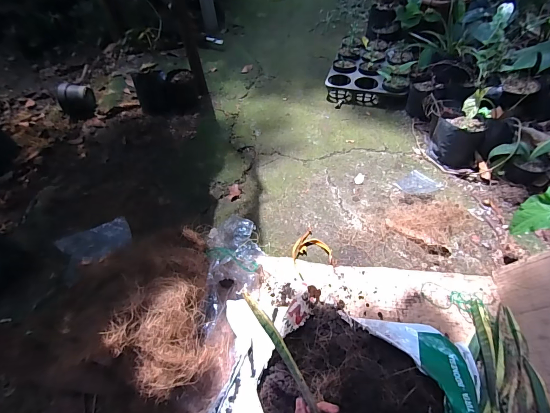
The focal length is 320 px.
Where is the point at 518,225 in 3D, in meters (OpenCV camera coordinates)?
(0.547, 0.042, 0.724)

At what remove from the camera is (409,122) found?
1.173 meters

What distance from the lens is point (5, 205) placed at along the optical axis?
1019mm

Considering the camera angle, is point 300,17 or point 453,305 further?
point 300,17

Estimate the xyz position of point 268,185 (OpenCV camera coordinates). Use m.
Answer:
(-0.019, -0.065, 1.004)

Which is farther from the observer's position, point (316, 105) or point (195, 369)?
point (316, 105)

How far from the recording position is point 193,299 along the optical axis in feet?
1.872

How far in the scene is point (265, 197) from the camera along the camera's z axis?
97.5 centimetres

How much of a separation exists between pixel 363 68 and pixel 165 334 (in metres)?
1.237

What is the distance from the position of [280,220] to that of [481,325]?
0.517 meters

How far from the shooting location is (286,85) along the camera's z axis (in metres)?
1.388

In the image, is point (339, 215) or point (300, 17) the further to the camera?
point (300, 17)

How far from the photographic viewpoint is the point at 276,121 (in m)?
1.220

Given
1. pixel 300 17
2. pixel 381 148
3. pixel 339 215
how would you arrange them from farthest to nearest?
pixel 300 17 > pixel 381 148 > pixel 339 215

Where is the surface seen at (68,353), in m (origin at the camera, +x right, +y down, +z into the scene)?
(-0.273, 0.194, 0.427)

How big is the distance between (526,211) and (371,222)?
13.21 inches

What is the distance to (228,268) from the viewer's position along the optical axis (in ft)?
2.544

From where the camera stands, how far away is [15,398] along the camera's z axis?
2.090ft

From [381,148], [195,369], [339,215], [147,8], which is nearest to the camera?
[195,369]

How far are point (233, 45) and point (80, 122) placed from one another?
855 mm

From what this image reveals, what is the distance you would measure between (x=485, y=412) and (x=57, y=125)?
155.0cm

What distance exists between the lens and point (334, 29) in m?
1.749

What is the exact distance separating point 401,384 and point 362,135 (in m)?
0.815
